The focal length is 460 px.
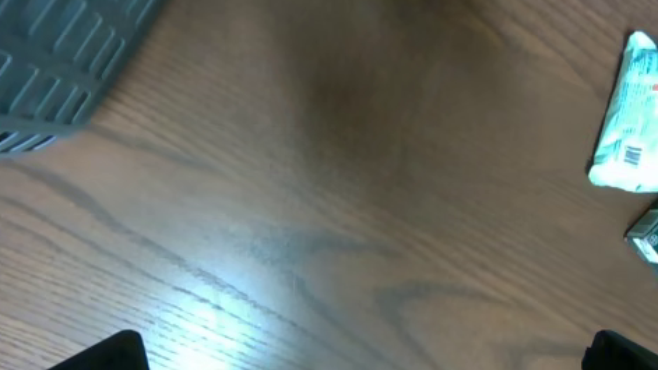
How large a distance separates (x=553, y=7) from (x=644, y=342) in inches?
11.25

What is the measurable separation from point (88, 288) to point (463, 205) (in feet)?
0.903

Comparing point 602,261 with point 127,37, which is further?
point 602,261

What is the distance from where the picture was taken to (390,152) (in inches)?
13.34

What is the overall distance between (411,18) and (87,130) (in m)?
0.245

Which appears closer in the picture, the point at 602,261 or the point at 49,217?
the point at 49,217

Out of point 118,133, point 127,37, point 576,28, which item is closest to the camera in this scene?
point 127,37

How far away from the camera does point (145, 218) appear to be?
32.6cm

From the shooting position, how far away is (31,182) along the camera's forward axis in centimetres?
32.1

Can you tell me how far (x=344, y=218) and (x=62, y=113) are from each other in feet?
0.623

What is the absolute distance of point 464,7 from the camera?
0.344 metres

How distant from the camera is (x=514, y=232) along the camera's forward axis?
0.346 meters

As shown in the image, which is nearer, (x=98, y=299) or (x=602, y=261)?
(x=98, y=299)

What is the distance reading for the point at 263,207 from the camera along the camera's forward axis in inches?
13.06

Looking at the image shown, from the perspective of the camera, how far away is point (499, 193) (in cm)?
34.5

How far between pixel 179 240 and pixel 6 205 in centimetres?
11.5

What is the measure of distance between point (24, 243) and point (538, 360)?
0.388m

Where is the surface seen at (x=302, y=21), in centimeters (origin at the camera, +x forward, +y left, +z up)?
(33.5, 1.8, 11.9)

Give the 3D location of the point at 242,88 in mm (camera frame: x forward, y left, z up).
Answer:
(331, 61, 69)

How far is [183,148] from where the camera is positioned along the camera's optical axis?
1.076ft

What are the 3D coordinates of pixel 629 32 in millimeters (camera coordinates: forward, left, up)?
(355, -246, 125)

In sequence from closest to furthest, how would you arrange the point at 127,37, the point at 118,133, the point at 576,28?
the point at 127,37 → the point at 118,133 → the point at 576,28

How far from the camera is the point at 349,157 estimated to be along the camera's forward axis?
337mm
